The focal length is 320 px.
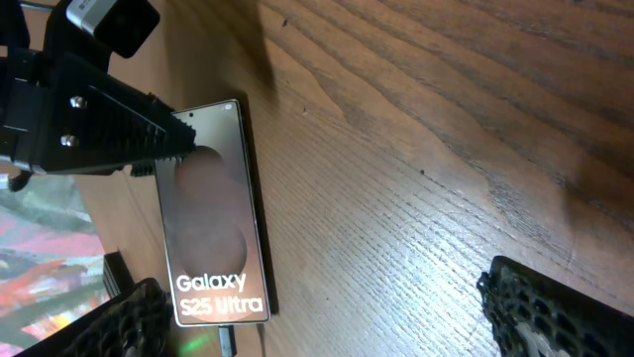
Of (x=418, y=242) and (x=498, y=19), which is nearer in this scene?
(x=498, y=19)

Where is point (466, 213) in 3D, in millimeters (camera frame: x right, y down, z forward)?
(64, 15, 135)

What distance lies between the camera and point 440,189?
0.463 feet

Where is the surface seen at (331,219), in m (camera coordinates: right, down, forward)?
(0.010, 0.025, 0.187)

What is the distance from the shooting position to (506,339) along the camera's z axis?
8.0 cm

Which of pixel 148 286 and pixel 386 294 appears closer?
pixel 148 286

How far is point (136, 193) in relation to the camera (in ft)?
1.38

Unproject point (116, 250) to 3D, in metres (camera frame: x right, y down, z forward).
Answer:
(-0.324, 0.120, 0.523)

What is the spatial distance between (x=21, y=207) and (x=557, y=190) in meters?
1.00

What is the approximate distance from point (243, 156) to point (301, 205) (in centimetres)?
5.7

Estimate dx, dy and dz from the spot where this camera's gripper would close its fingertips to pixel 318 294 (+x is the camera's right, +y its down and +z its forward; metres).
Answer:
(0.003, 0.039, 0.108)

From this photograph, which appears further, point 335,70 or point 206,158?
point 206,158

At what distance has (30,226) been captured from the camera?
78.0 cm

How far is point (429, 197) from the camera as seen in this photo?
0.476 feet

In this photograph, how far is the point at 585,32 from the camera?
0.10 m

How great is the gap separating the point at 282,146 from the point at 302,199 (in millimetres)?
38

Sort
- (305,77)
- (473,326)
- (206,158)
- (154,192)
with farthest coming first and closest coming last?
(154,192) > (206,158) > (305,77) > (473,326)

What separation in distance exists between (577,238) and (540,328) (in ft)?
0.20

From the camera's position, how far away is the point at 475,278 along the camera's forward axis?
0.442ft

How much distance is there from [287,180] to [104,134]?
10.8 centimetres

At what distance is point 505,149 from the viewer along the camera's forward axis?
0.12m

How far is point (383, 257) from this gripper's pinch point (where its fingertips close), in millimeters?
80

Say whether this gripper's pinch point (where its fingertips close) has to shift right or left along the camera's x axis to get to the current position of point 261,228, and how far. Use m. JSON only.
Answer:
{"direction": "left", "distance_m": 0.039}

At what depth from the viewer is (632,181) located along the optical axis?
0.325ft

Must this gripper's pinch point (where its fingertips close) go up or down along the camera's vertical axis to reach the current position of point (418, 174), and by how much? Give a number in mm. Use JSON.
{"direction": "up", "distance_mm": 36}

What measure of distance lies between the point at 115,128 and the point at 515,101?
0.640ft

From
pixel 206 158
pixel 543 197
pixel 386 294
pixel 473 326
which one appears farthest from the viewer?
pixel 206 158
